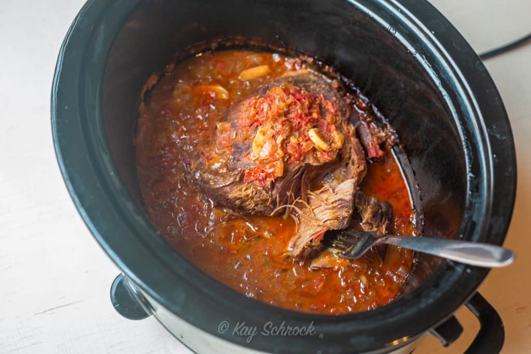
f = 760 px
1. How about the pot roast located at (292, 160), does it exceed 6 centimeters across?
Yes.
